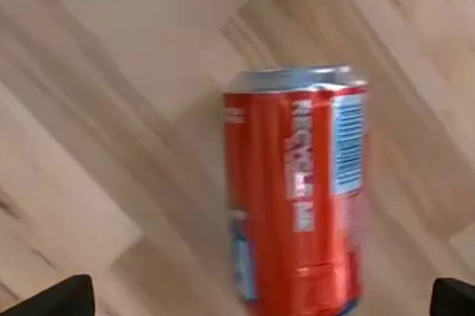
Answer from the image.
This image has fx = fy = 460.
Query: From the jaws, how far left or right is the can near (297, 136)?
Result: Right by 1.5 centimetres.
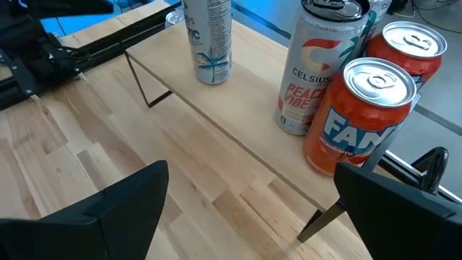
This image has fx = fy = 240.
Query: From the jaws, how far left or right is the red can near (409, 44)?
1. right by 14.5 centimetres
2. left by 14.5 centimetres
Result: 1
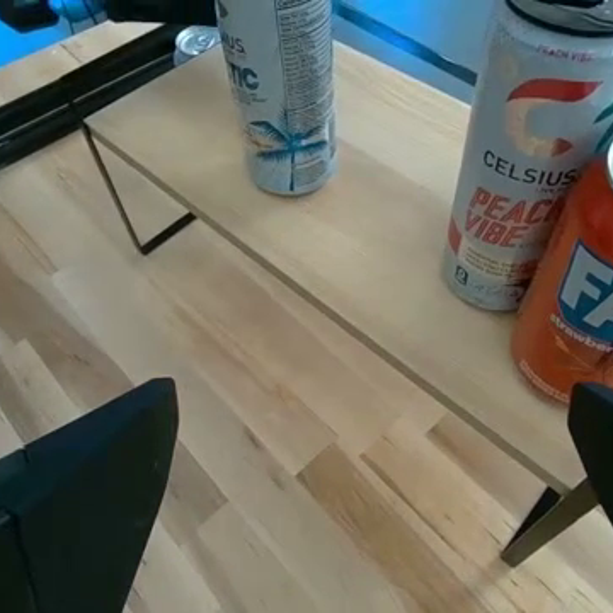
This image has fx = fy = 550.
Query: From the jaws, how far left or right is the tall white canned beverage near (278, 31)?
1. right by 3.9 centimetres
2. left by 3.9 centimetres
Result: 2
